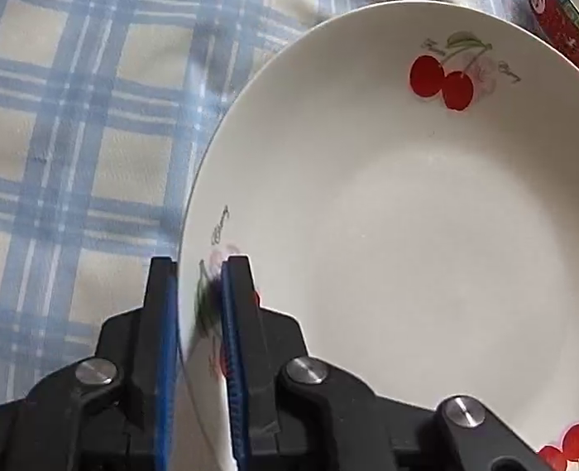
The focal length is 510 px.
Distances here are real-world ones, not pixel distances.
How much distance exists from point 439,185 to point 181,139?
0.104m

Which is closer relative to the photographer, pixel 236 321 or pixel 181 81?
pixel 236 321

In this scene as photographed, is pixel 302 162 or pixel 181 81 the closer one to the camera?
pixel 302 162

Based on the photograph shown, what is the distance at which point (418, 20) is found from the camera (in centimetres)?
15.5

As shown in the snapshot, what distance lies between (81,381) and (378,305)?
99mm

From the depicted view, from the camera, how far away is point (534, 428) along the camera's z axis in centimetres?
16.2

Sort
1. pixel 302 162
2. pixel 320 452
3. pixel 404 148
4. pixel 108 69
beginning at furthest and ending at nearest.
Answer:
pixel 108 69 → pixel 404 148 → pixel 302 162 → pixel 320 452

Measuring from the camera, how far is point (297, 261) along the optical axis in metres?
0.148

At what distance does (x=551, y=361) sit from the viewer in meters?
0.170

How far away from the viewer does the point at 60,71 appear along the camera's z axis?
19.0 centimetres

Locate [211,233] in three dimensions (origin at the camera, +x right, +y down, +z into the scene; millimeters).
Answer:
(-19, 0, 124)

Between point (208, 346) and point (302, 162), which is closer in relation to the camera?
point (208, 346)

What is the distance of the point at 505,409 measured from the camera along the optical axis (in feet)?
0.532

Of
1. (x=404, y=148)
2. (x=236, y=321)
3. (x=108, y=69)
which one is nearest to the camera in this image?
(x=236, y=321)

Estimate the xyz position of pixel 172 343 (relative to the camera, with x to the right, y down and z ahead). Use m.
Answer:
(-0.023, 0.023, 0.102)

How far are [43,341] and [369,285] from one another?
12.0cm

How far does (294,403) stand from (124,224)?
0.133m

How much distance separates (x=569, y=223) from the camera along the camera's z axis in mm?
180

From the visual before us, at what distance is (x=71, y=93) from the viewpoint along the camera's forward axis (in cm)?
19.0

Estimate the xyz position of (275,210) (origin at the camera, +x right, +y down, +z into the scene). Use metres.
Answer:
(-0.004, -0.007, 0.142)

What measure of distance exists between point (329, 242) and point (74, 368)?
0.298 ft

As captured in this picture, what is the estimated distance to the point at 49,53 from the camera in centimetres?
18.9

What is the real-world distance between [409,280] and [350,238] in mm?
24
